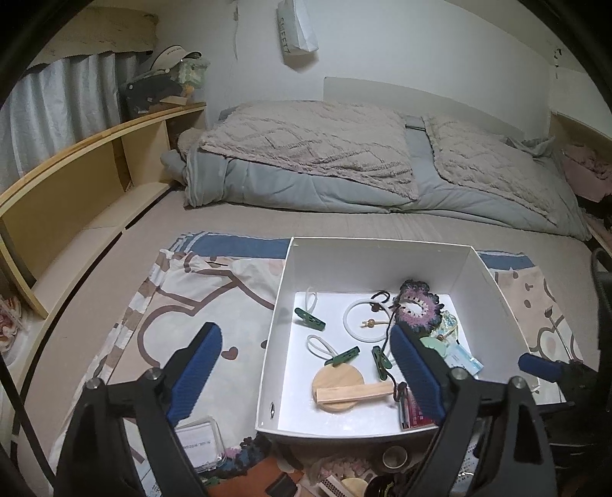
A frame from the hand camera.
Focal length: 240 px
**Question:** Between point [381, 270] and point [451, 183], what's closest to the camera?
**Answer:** point [381, 270]

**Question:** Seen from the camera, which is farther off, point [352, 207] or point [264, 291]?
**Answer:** point [352, 207]

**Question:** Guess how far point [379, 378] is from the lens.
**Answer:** 28.3 centimetres

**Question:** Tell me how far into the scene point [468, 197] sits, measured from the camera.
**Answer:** 63.2 centimetres

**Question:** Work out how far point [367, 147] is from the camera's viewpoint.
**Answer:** 65.5 centimetres

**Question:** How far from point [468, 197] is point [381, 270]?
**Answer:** 55.8 centimetres

